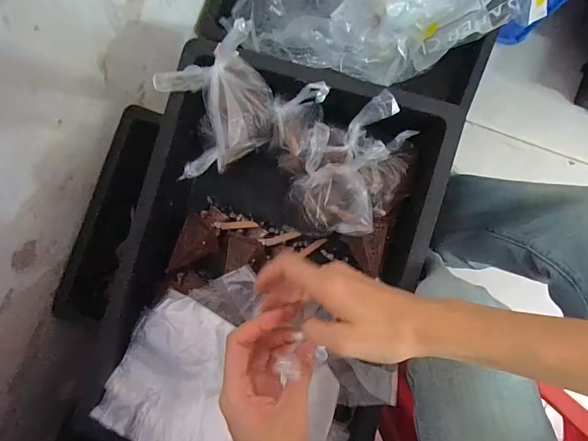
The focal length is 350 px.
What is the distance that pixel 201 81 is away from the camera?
37.0cm

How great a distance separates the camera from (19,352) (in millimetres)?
449

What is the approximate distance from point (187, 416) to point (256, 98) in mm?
346

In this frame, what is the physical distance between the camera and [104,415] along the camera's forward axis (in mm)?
381

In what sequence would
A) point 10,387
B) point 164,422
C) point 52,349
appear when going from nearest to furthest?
point 164,422 < point 10,387 < point 52,349

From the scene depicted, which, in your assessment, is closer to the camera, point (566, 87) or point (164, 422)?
point (164, 422)

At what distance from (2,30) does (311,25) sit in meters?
0.39

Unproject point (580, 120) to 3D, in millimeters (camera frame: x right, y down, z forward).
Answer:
(637, -222, 780)

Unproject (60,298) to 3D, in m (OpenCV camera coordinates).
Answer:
(-0.324, 0.108, 0.486)

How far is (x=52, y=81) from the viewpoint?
358 millimetres

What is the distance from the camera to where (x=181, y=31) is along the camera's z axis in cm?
54.1

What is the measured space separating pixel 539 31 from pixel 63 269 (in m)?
0.99

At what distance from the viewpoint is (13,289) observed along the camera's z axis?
16.12 inches

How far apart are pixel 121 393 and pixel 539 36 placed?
98.0cm

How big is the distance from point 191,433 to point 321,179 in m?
0.30

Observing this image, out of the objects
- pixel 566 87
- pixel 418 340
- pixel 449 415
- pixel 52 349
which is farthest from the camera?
pixel 566 87

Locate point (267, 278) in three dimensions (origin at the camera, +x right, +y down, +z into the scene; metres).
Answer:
(-0.021, 0.046, 0.281)

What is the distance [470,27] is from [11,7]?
1.861 ft

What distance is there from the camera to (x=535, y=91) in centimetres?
78.2

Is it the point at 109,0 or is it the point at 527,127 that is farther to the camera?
the point at 527,127

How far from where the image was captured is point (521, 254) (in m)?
0.44

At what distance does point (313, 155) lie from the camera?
399 mm

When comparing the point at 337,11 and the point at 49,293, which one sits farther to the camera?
the point at 337,11
